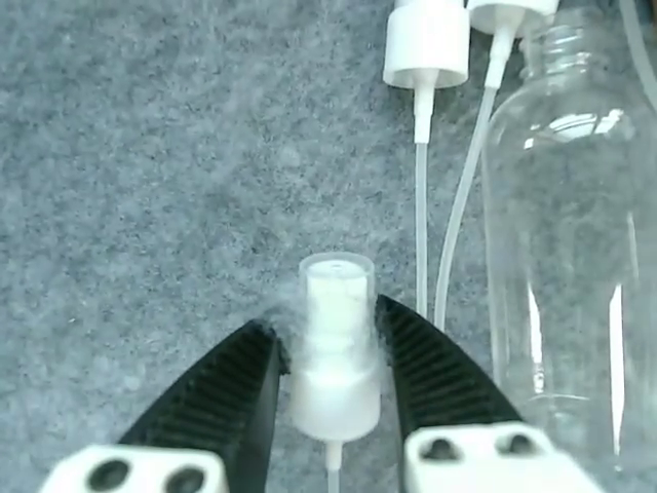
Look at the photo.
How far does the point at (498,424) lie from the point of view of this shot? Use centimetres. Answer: 8.2 centimetres
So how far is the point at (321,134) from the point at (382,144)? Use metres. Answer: 0.019 metres
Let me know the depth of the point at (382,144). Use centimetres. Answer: 14.1 centimetres
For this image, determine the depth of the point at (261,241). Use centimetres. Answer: 14.9 centimetres
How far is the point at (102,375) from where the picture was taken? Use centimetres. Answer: 16.2 centimetres
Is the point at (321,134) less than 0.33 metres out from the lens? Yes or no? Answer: yes
